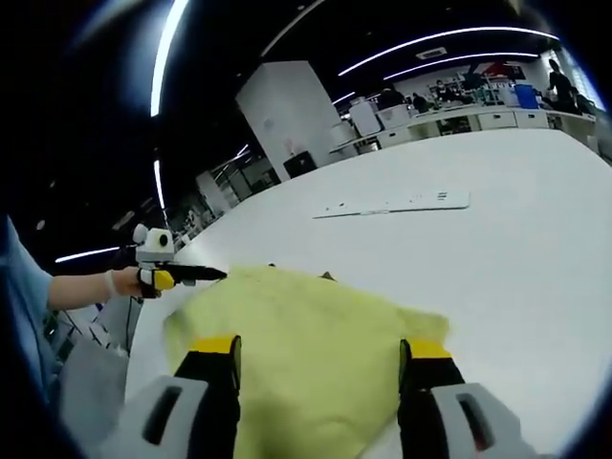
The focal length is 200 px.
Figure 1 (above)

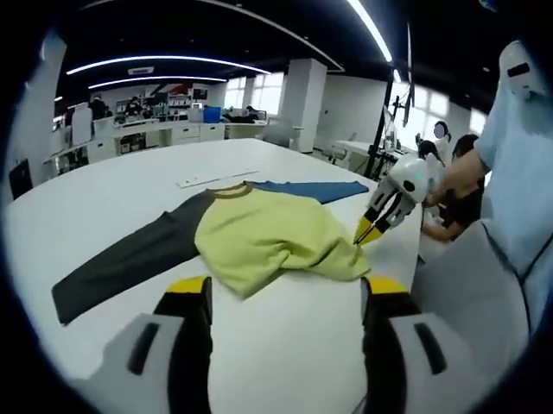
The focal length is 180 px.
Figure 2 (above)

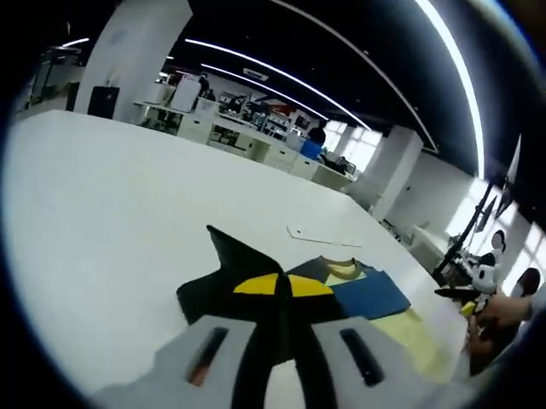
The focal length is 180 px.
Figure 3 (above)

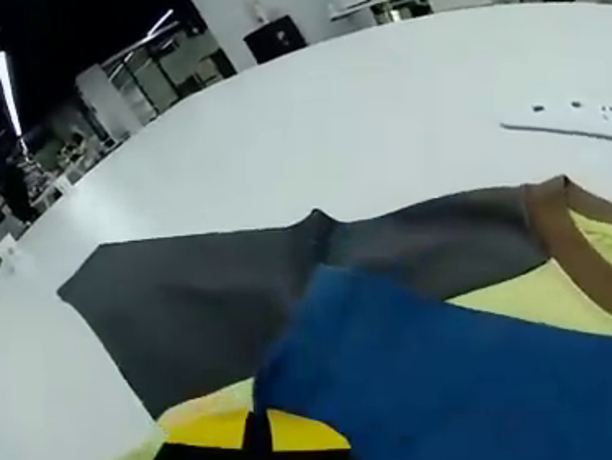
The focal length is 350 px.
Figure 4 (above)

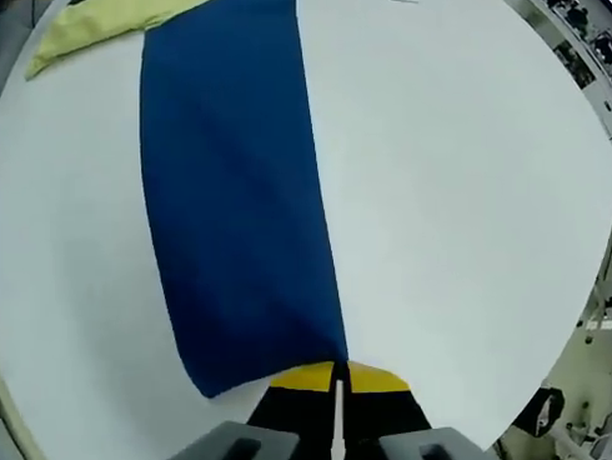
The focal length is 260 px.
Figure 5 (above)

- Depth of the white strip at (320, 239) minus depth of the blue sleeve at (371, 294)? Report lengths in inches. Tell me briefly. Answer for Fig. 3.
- It's 6.0 in farther away.
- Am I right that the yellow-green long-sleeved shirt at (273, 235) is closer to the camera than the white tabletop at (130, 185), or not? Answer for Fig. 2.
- Yes
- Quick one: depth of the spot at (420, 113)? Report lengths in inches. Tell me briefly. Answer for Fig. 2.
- Roughly 126.9 in from the viewpoint.
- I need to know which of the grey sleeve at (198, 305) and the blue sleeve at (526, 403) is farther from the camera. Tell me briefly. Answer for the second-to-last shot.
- That would be the grey sleeve.
